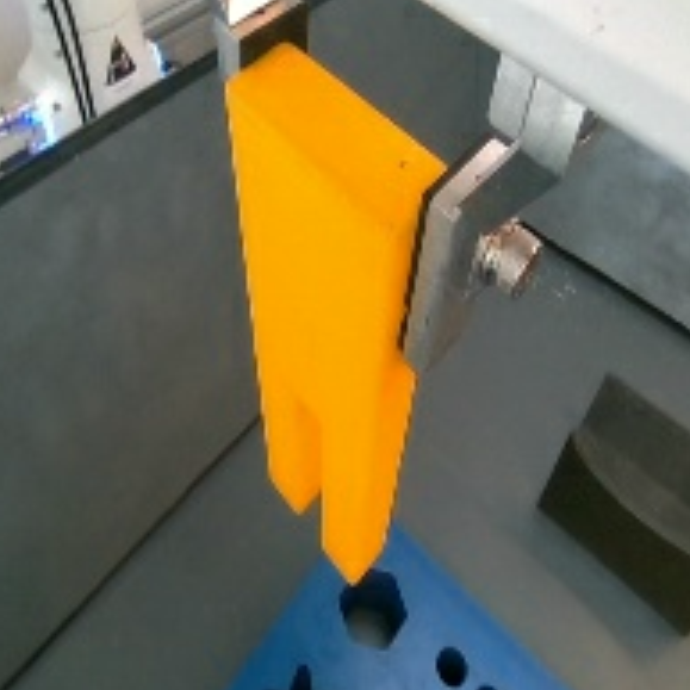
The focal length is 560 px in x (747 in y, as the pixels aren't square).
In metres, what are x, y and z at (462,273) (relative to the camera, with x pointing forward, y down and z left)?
(0.115, -0.011, -0.024)

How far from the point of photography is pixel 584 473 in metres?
0.410

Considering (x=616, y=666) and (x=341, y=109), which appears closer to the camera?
(x=341, y=109)

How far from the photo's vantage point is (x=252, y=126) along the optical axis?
0.131 meters

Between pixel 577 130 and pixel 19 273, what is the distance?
38.5 centimetres

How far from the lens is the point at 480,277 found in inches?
4.63

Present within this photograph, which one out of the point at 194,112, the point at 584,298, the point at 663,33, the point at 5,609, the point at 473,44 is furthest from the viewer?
the point at 473,44

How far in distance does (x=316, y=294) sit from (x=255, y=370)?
1.144ft

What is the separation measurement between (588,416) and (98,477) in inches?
15.85

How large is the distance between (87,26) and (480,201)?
55.4 cm

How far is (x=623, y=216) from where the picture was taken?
58.7 cm

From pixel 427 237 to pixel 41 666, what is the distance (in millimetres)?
392

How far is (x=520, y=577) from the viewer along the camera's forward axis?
0.427 metres

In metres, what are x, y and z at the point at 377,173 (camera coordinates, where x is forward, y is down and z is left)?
(0.119, -0.027, -0.007)

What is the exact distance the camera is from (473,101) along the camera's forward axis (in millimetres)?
659

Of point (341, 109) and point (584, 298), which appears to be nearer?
point (341, 109)

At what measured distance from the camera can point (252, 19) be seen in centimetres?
13.7

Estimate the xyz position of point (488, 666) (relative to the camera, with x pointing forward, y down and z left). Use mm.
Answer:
(342, 147, -87)

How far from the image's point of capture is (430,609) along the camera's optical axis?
358mm

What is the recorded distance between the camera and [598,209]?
598mm

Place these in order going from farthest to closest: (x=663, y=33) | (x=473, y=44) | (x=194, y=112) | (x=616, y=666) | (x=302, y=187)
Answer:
(x=473, y=44) > (x=194, y=112) > (x=616, y=666) > (x=302, y=187) > (x=663, y=33)

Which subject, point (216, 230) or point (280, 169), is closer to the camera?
point (280, 169)

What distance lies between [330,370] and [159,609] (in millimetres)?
310
